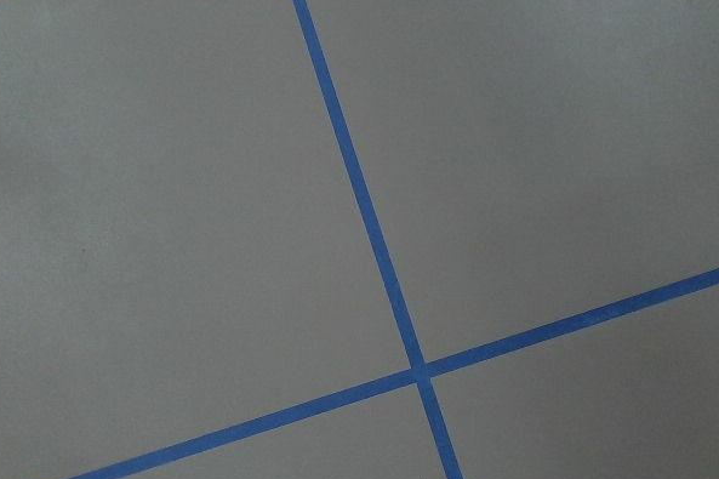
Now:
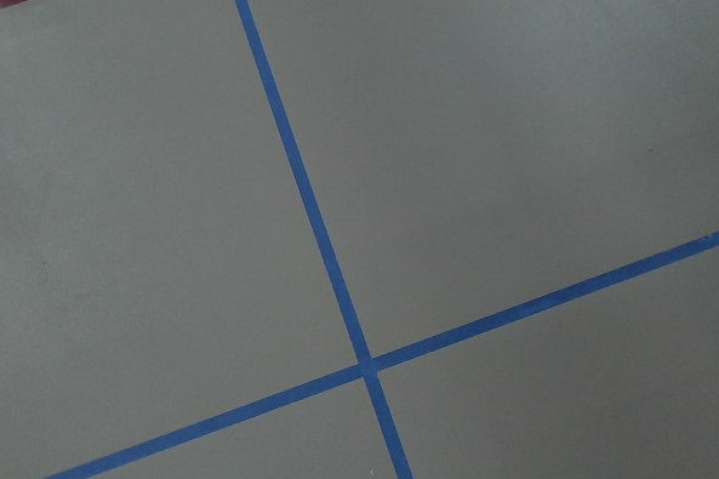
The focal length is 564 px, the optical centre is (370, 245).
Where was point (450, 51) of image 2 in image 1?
[515, 37]
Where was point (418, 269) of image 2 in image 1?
[477, 271]
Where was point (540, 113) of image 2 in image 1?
[611, 106]
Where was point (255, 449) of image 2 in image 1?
[301, 453]
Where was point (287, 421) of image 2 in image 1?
[335, 425]
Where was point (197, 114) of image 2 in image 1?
[243, 98]
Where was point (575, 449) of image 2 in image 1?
[640, 467]
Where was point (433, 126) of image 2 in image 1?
[495, 118]
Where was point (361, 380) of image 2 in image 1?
[414, 385]
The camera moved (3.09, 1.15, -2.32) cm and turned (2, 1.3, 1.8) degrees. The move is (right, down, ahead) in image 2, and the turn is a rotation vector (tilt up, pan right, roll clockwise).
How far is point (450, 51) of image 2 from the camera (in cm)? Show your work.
In image 1: (515, 37)
Lens distortion: small
Without the rotation = (515, 37) rotated by (-2, -1.3, -1.8) degrees = (494, 56)
Parallax in x = 494 - 450 = 44 px
Pixels from centre = 494 - 370 = 124 px
Depth = (focal length * move right - pixels from centre * move ahead) / parallax = (564 * 3.09 - 124 * (-2.32)) / 44 = (1742.76 - (-287.68)) / 44 = 2030.44 / 44 = 46.1 cm
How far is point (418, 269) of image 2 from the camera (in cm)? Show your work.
In image 1: (477, 271)
Lens distortion: small
Without the rotation = (477, 271) rotated by (-2, -1.3, -1.8) degrees = (465, 287)
Parallax in x = 465 - 418 = 47 px
Pixels from centre = 465 - 370 = 95 px
Depth = (focal length * move right - pixels from centre * move ahead) / parallax = (564 * 3.09 - 95 * (-2.32)) / 47 = (1742.76 - (-220.4)) / 47 = 1963.16 / 47 = 41.8 cm
